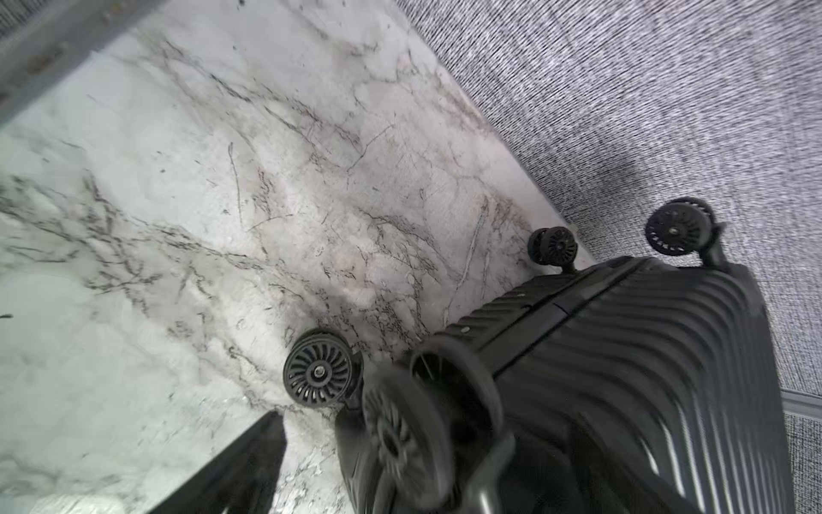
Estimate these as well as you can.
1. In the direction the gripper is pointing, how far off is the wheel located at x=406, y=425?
10 millimeters.
